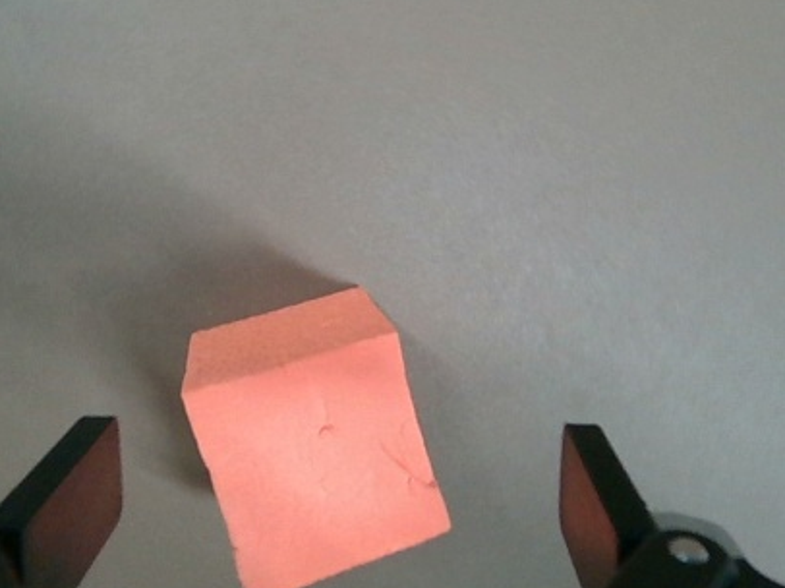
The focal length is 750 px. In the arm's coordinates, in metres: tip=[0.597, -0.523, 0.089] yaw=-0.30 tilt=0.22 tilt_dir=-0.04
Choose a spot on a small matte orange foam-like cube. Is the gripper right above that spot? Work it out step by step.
Small matte orange foam-like cube: pixel (294, 393)
Spot straight below the gripper: (325, 423)
Error right in the image ≈ -0.008 m
Error up in the image ≈ 0.008 m
Image right, in the arm's axes = (cos(yaw), sin(yaw)) = (cos(-0.30), sin(-0.30)) = (0.955, -0.296)
Image up, in the arm's axes = (-sin(yaw), cos(yaw)) = (0.296, 0.955)
Move = error right · image right + error up · image up = -0.008 · (0.955, -0.296) + 0.008 · (0.296, 0.955) = (-0.005, 0.010) m
Target = tip + move = (0.597, -0.523) + (-0.005, 0.010) = (0.592, -0.513) m
Distance to move = √((-0.005)² + 0.010²) = 0.011 m
Lined up (within 0.02 m)? 0.011 < 0.02, so yes
